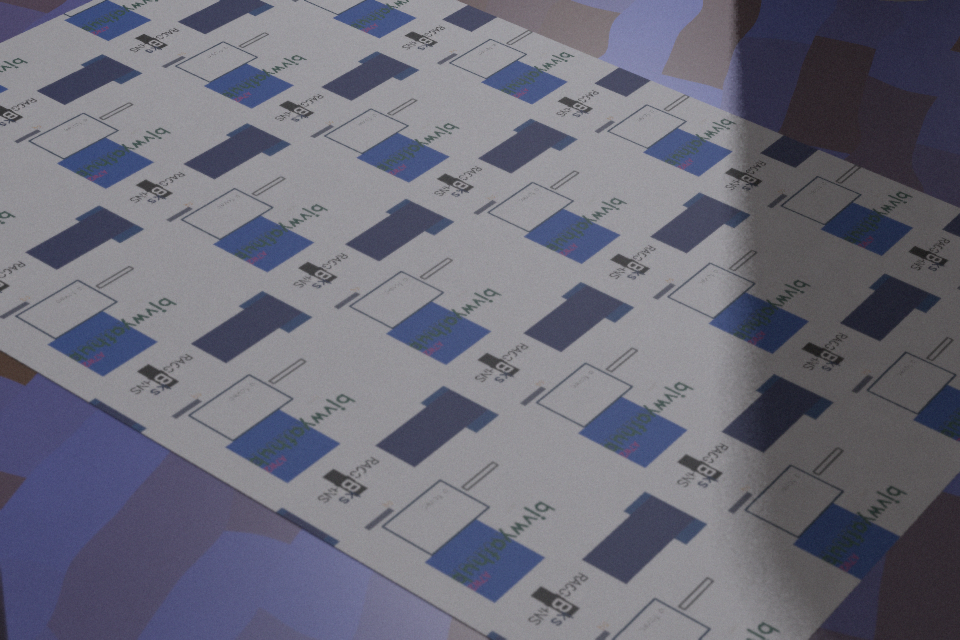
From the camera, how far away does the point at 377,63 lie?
0.58 meters

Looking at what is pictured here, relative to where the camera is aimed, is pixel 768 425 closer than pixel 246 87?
Yes

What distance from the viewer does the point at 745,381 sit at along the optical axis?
0.47 m

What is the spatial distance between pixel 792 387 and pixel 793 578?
65mm

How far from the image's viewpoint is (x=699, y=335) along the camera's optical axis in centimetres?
48.6

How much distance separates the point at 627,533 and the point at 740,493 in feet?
0.10

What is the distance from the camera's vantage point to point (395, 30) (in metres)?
0.60

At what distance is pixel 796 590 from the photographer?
417mm

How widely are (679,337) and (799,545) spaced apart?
0.07m

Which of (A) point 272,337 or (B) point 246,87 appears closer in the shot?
(A) point 272,337

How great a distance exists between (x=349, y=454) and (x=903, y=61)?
0.25 meters

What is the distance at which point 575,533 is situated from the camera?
0.43m

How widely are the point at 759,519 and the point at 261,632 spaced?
111 mm

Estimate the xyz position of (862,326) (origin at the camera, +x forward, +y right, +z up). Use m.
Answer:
(0.494, 0.093, -0.002)

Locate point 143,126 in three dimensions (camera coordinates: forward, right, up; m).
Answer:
(0.547, -0.091, 0.052)

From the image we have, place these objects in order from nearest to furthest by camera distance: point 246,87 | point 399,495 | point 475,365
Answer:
1. point 399,495
2. point 475,365
3. point 246,87

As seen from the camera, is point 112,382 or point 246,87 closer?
point 112,382

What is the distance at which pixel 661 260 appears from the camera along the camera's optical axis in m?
0.51

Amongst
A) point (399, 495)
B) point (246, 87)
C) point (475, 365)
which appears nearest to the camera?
point (399, 495)

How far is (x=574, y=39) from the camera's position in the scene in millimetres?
603

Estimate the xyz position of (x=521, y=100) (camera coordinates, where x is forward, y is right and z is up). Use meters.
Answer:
(0.571, 0.012, 0.062)

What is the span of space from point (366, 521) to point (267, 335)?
2.69 inches

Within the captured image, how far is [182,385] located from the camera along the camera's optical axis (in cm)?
45.8
